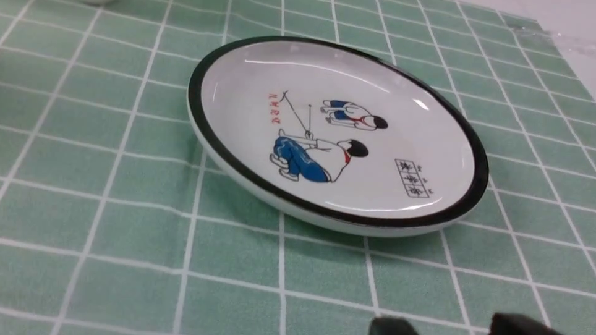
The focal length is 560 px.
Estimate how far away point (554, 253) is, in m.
0.34
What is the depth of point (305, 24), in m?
0.49
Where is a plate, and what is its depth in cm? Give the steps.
Location: (335, 135)
Opposite edges: (189, 83), (484, 191)
Size in the image = √((484 − 189)² + (191 − 83)²) = 314 px
True size ≈ 18.8 cm
Distance = focal length × true size ÷ size in the image = 560 × 18.8 ÷ 314 = 33.5 cm
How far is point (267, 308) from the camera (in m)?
0.26
